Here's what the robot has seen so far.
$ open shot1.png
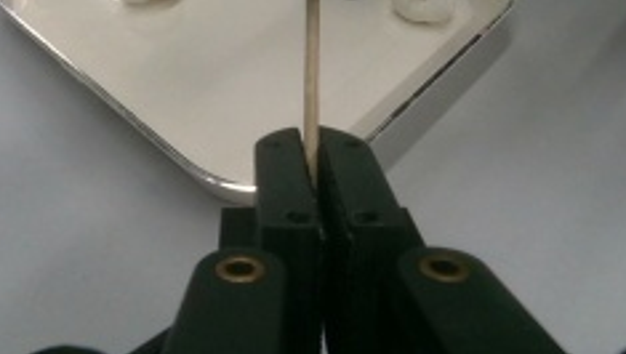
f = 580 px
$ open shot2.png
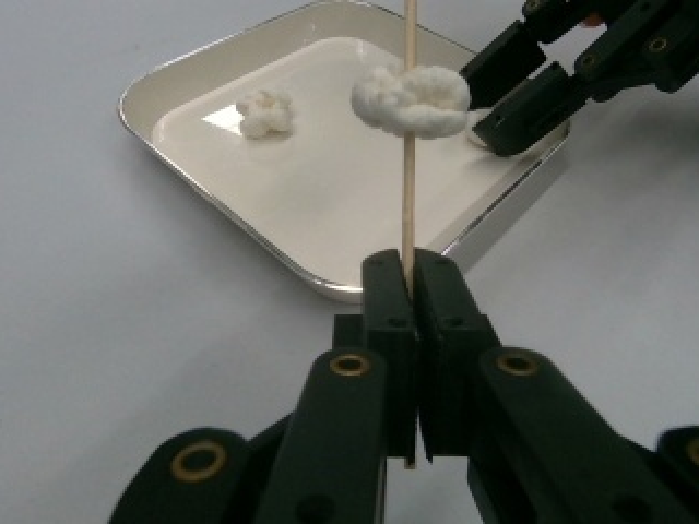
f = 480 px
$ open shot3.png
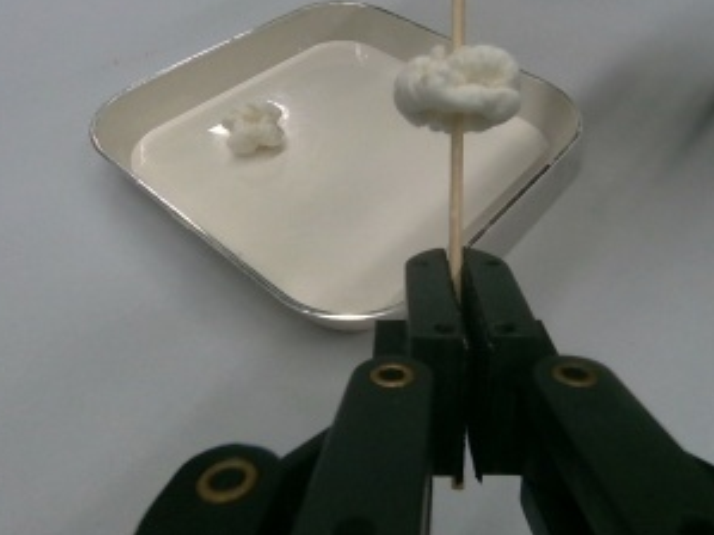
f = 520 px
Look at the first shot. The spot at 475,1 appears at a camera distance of 22.4 cm.
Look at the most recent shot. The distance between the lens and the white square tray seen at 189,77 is 22.6 cm.
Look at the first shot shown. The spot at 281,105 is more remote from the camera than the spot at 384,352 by 10.6 cm.
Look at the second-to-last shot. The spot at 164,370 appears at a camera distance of 14.3 cm.
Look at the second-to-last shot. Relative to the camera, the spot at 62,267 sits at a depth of 16.3 cm.
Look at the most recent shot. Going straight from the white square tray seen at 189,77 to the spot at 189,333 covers 12.0 cm.
